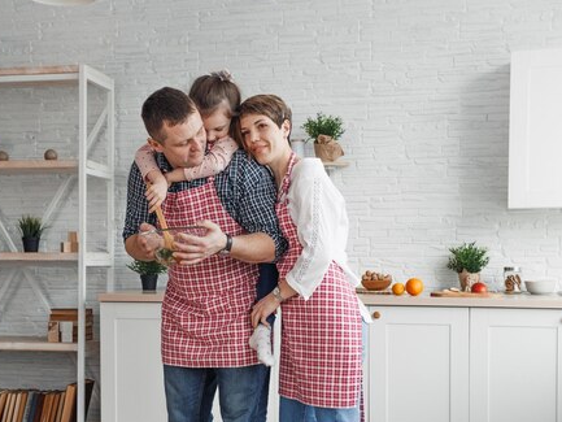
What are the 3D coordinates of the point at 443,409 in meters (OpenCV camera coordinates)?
(0.86, 1.05, 4.43)

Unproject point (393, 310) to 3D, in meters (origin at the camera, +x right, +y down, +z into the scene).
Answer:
(0.60, 0.53, 4.48)

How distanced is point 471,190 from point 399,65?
0.87m

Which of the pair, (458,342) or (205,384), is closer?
(205,384)

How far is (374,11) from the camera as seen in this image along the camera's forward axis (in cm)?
509

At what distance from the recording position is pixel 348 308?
8.68 ft

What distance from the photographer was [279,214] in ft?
8.34

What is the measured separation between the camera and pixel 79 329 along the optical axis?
4.87 meters

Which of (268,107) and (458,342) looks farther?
(458,342)

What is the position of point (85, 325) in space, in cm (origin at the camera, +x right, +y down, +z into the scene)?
(-115, 67, 492)

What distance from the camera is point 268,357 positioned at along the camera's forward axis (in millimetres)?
2443

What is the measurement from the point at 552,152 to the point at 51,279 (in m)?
3.23

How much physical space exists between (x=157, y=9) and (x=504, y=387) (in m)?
3.13

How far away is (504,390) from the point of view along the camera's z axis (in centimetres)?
436

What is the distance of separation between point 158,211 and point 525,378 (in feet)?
8.68

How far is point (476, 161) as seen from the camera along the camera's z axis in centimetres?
495

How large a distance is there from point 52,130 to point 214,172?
3.39 meters

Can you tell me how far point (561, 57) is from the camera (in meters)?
4.49

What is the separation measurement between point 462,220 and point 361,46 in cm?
122

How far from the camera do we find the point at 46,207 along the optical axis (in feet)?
18.1

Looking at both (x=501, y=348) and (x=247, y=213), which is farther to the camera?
(x=501, y=348)
